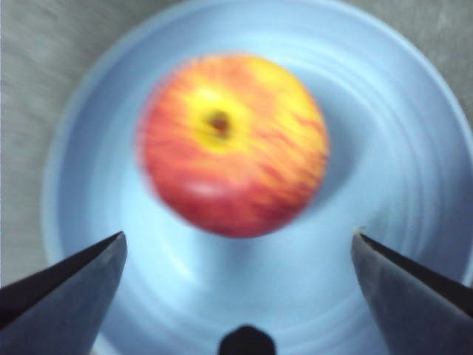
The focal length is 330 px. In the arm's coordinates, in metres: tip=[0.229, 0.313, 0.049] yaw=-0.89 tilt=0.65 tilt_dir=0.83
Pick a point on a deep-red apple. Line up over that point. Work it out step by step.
Deep-red apple: at (233, 144)
Where the gripper would land: (242, 240)
Offset right in the picture: about 0.000 m
Offset up in the picture: about 0.027 m
Picture right, in the arm's axes = (cos(yaw), sin(yaw)) = (cos(-0.89), sin(-0.89)) = (0.629, -0.777)
Picture up, in the arm's axes = (-sin(yaw), cos(yaw)) = (0.777, 0.629)
Move = offset right * picture right + offset up * picture up = 0.000 * (0.629, -0.777) + 0.027 * (0.777, 0.629) = (0.021, 0.017) m
Goal = tip + move = (0.229, 0.313) + (0.021, 0.017) = (0.250, 0.330) m
Distance to move = sqrt(0.021^2 + 0.017^2) = 0.027 m
Lined up already (within 0.02 m)? 0.027 >= 0.02, so no
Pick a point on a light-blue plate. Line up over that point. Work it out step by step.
Light-blue plate: at (392, 111)
Where the gripper would land: (242, 240)
Offset right in the picture: about 0.073 m
Offset up in the picture: about 0.067 m
Picture right, in the arm's axes = (cos(yaw), sin(yaw)) = (cos(-0.89), sin(-0.89)) = (0.629, -0.777)
Picture up, in the arm's axes = (-sin(yaw), cos(yaw)) = (0.777, 0.629)
Move = offset right * picture right + offset up * picture up = 0.073 * (0.629, -0.777) + 0.067 * (0.777, 0.629) = (0.098, -0.015) m
Goal = tip + move = (0.229, 0.313) + (0.098, -0.015) = (0.327, 0.298) m
Distance to move = sqrt(0.098^2 + (-0.015)^2) = 0.099 m
Lined up already (within 0.02 m)? 0.099 >= 0.02, so no
